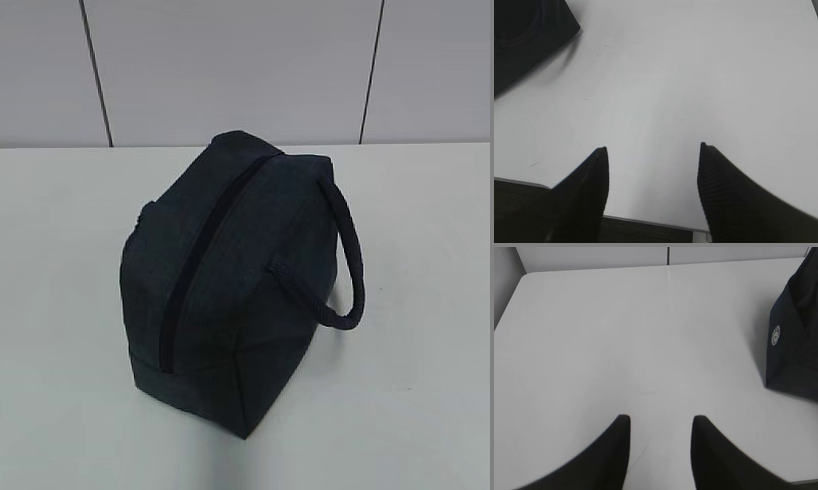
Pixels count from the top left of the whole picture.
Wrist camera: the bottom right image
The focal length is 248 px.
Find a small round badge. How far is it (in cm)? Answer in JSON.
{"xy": [776, 334], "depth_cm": 41.9}
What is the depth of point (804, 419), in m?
0.379
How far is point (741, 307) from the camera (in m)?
0.566
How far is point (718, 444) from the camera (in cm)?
8.9
